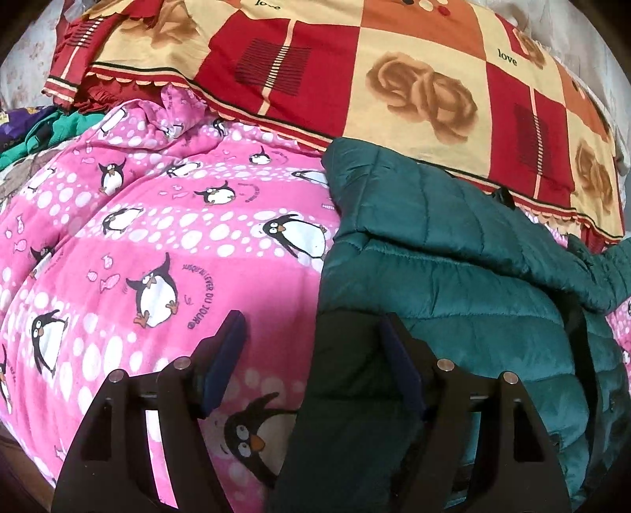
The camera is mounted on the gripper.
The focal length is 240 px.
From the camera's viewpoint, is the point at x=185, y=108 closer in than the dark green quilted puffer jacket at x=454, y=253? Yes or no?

no

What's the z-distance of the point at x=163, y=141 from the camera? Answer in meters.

approx. 0.272 m

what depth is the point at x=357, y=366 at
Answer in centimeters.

approx. 9.5 cm

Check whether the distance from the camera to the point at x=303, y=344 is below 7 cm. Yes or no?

no

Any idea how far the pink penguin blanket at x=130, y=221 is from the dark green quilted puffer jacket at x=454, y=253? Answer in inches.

approx. 10.9 in

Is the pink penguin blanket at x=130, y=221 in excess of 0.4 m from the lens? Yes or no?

no

